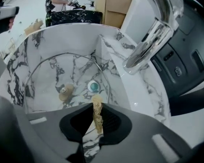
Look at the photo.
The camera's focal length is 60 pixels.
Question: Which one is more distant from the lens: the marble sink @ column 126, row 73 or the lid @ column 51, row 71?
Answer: The lid is the farther one.

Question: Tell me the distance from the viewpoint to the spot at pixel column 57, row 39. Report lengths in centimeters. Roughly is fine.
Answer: About 16 centimeters.

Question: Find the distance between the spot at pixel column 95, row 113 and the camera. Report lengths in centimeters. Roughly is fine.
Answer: Looks like 10 centimeters.

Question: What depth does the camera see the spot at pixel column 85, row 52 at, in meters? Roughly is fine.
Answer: Approximately 0.28 meters.

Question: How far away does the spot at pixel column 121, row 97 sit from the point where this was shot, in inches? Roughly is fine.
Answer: That's 5 inches.

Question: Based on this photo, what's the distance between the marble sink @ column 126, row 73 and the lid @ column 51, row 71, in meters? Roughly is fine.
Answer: My estimate is 0.32 meters.

